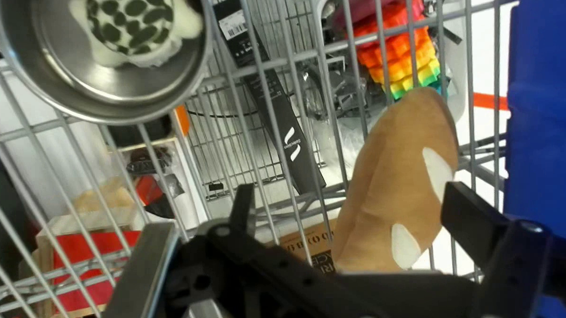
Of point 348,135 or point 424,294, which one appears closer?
point 424,294

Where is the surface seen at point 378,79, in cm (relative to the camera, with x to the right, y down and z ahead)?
(17.1, -14.2, 62.0)

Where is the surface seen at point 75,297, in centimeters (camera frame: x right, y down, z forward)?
(-24.2, 16.2, 41.0)

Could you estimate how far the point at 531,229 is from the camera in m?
0.12

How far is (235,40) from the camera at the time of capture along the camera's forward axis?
649mm

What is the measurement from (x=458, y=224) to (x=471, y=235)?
10 mm

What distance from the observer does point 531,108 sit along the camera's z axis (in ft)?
0.71

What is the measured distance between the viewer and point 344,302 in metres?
0.07

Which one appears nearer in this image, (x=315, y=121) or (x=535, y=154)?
(x=535, y=154)

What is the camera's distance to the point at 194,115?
825mm

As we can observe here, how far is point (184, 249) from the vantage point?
0.11 m

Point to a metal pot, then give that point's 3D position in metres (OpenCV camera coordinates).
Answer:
(127, 112), at (-0.083, -0.025, 0.187)

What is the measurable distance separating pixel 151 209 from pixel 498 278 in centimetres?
56.1

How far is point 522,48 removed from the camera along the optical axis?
0.22m

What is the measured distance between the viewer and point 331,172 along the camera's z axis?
2.660 feet

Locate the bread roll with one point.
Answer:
[396,177]

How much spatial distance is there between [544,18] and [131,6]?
234 millimetres

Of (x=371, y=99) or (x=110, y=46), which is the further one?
(x=371, y=99)

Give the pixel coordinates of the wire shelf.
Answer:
(288, 61)

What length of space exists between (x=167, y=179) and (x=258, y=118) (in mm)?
276
